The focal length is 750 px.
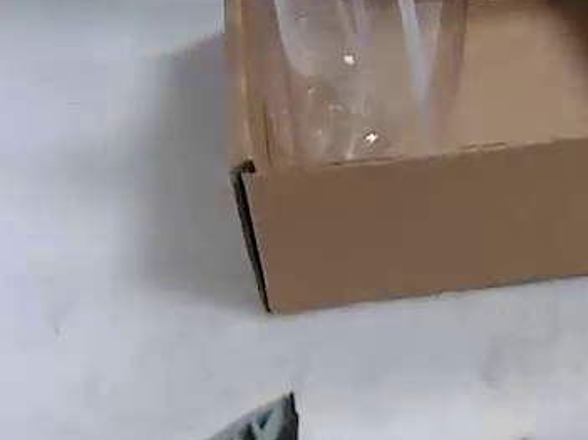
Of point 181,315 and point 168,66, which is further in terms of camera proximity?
point 168,66

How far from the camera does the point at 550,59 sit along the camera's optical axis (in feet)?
0.965

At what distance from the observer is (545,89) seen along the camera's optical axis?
11.05 inches

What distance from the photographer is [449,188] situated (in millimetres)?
191

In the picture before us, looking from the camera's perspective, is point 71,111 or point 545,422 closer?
point 545,422

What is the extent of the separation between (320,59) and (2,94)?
13.7 cm

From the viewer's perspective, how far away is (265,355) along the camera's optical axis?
0.201m

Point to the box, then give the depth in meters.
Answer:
(550, 206), 0.197 meters

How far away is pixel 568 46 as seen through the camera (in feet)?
0.981

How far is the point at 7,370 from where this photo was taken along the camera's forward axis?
20.4cm

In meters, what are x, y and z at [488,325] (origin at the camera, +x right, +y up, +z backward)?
(0.053, -0.029, -0.203)

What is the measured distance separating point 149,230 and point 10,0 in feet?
0.567

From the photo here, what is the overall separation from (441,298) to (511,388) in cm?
3.5

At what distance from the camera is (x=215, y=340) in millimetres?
206

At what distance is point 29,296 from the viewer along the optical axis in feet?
0.730

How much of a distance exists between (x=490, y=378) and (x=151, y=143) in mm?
147

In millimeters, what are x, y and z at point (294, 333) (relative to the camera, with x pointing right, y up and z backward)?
(0, -31, -206)

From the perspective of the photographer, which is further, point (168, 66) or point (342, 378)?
point (168, 66)
